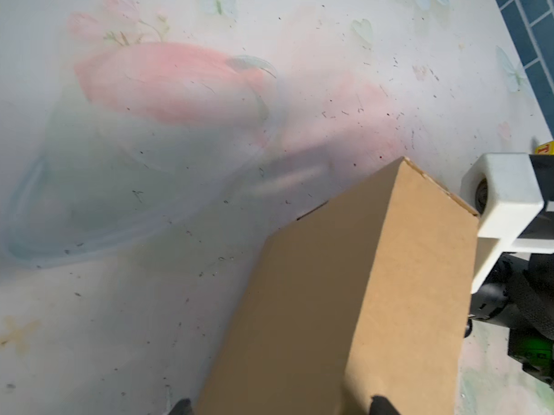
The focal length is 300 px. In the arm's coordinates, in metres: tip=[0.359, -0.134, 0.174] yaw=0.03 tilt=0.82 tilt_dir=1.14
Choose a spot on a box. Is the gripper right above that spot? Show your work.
Box: pixel (350, 320)
Going straight down, the gripper lands at: (184, 355)
Error right in the image ≈ 0.031 m
Error up in the image ≈ 0.025 m
Image right, in the arm's axes = (cos(yaw), sin(yaw)) = (cos(0.03), sin(0.03)) = (1.000, 0.030)
Image up, in the arm's axes = (-sin(yaw), cos(yaw)) = (-0.030, 1.000)
Move = error right · image right + error up · image up = 0.031 · (1.000, 0.030) + 0.025 · (-0.030, 1.000) = (0.030, 0.026) m
New position = tip + move = (0.359, -0.134) + (0.030, 0.026) = (0.389, -0.108) m
Distance to move = √(0.030² + 0.026²) = 0.040 m
Lined up (within 0.02 m)? 0.040 ≥ 0.02, so no
